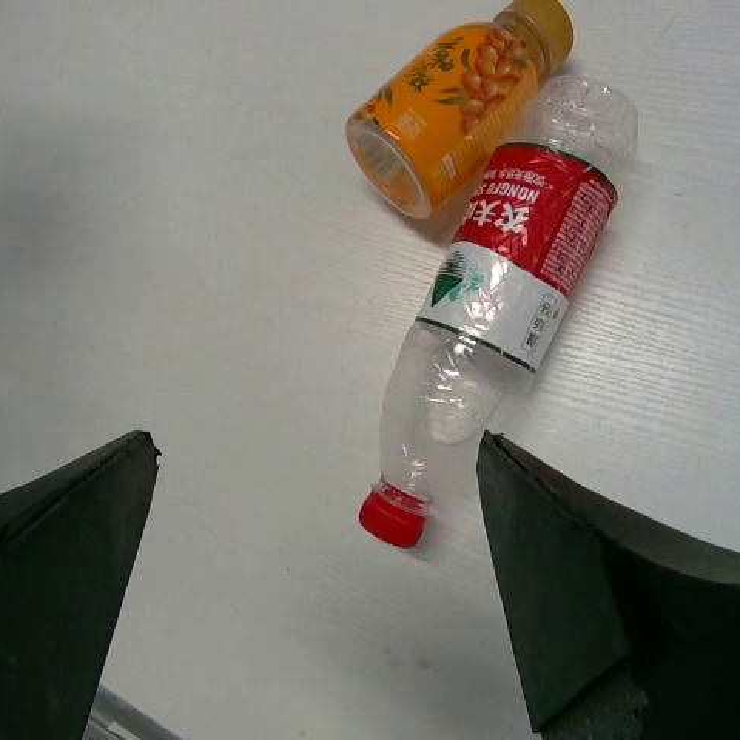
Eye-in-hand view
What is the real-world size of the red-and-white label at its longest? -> Roughly 88 mm.
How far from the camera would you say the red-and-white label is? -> Roughly 260 mm.
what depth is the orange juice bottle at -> Roughly 275 mm.
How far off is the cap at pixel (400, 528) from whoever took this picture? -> Roughly 284 mm.
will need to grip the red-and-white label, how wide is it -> Roughly 57 mm.
